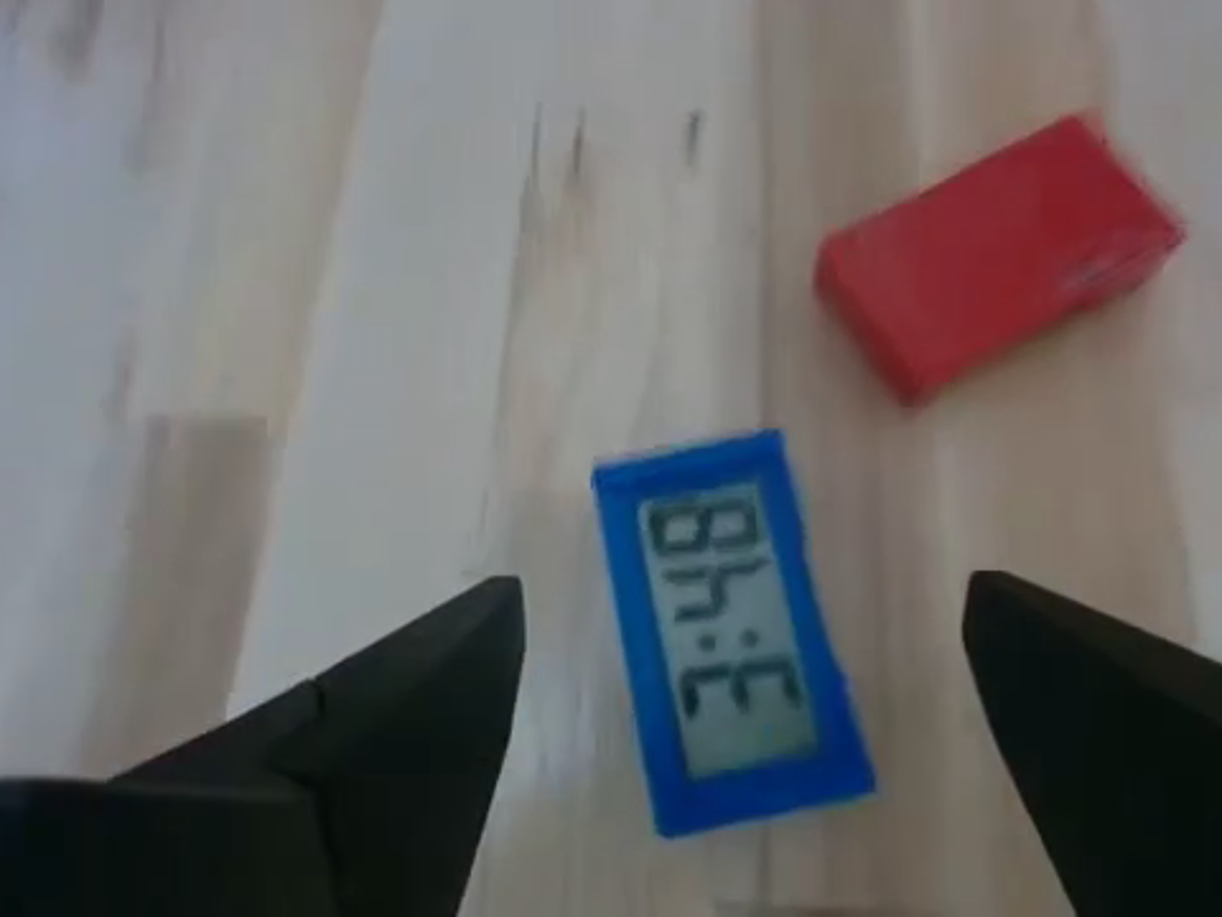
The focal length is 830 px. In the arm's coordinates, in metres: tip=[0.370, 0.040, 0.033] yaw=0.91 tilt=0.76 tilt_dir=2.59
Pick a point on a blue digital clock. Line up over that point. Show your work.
Blue digital clock: pixel (726, 627)
Spot straight below the gripper: (760, 652)
Error right in the picture ≈ -0.005 m
Error up in the picture ≈ 0.005 m
Picture right, in the arm's axes = (cos(yaw), sin(yaw)) = (cos(0.91), sin(0.91)) = (0.614, 0.790)
Picture up, in the arm's axes = (-sin(yaw), cos(yaw)) = (-0.790, 0.614)
Move = error right × picture right + error up × picture up = -0.005 × (0.614, 0.790) + 0.005 × (-0.790, 0.614) = (-0.007, -0.001) m
Target = tip + move = (0.370, 0.040) + (-0.007, -0.001) = (0.363, 0.039) m
Length of the move = √((-0.007)² + (-0.001)²) = 0.007 m
Lined up to begin with (within 0.02 m)? 0.007 < 0.02, so yes
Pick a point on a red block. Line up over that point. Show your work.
Red block: pixel (999, 250)
Spot straight below the gripper: (760, 652)
Error right in the picture ≈ 0.049 m
Error up in the picture ≈ 0.074 m
Picture right, in the arm's axes = (cos(yaw), sin(yaw)) = (cos(0.91), sin(0.91)) = (0.614, 0.790)
Picture up, in the arm's axes = (-sin(yaw), cos(yaw)) = (-0.790, 0.614)
Move = error right × picture right + error up × picture up = 0.049 × (0.614, 0.790) + 0.074 × (-0.790, 0.614) = (-0.028, 0.084) m
Target = tip + move = (0.370, 0.040) + (-0.028, 0.084) = (0.342, 0.124) m
Length of the move = √((-0.028)² + 0.084²) = 0.089 m
Lined up to begin with (within 0.02 m)? 0.089 ≥ 0.02, so no
